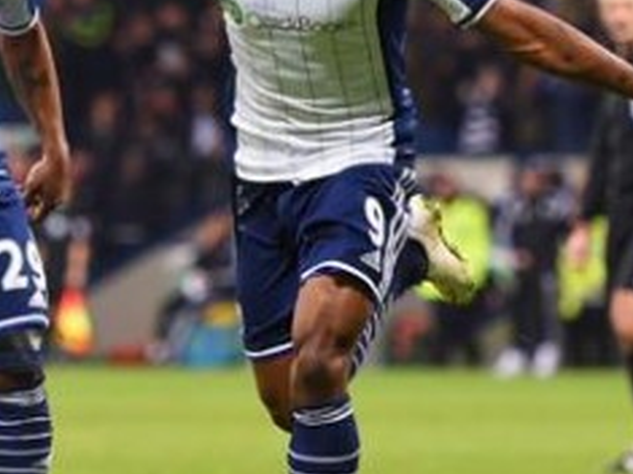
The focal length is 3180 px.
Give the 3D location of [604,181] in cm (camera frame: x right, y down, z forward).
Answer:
(160, -31, 1769)

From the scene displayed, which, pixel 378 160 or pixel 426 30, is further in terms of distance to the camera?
pixel 426 30

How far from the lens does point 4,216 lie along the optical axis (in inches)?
398

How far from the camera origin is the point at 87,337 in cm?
3494

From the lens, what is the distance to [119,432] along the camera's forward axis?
21.0 metres

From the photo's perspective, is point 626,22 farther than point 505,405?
No

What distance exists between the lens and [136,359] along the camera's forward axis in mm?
34750

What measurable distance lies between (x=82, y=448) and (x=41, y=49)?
9085 mm

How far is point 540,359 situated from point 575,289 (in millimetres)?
984

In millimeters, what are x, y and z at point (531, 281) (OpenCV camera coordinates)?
(2154, 445, 31787)

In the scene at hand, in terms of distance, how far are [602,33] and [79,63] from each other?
904 centimetres

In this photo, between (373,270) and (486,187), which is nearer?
(373,270)

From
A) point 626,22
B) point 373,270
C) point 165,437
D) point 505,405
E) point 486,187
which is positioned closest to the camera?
point 373,270

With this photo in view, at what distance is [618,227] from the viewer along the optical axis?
17302mm

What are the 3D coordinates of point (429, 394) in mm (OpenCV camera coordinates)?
(938, 1307, 26397)

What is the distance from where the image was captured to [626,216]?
17191 millimetres

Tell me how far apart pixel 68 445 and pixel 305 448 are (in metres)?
10.6

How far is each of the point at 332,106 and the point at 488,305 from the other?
78.4ft

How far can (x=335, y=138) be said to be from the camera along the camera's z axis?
9294 millimetres

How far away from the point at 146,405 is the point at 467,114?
10697mm

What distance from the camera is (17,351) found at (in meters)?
9.90

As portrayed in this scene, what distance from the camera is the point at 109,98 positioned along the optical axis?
37.2 m

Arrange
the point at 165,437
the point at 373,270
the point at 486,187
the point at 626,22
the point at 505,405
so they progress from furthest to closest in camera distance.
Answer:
the point at 486,187 → the point at 505,405 → the point at 165,437 → the point at 626,22 → the point at 373,270
